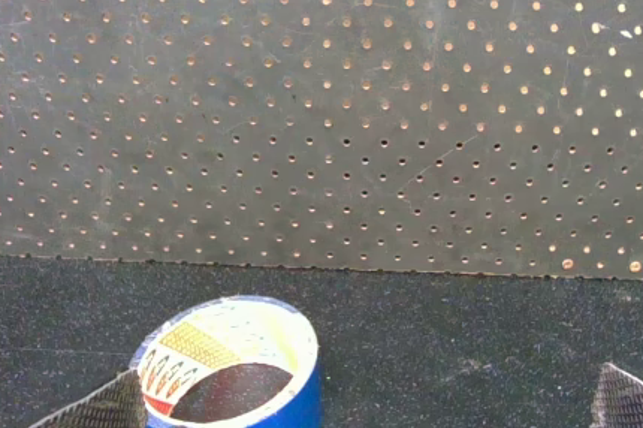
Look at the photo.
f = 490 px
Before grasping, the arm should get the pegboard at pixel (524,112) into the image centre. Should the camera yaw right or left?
Right
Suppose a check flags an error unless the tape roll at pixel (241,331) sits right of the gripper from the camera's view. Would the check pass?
No
